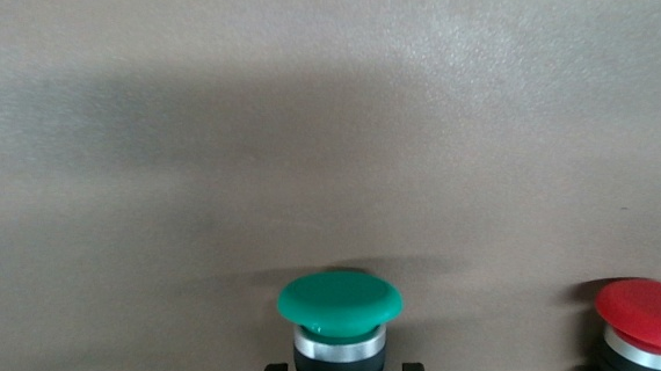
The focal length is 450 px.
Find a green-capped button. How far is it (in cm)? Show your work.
Pixel: (341, 305)
Edge pixels: (277, 305), (402, 305)
Apparent span = 402 - 277 = 125 px
Physical span ≈ 3.8 cm
Distance from the camera = focal length · physical span / apparent span = 450 · 3.8 / 125 = 13.7 cm
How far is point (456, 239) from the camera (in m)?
0.15
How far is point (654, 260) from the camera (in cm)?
15.9
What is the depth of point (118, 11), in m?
0.13
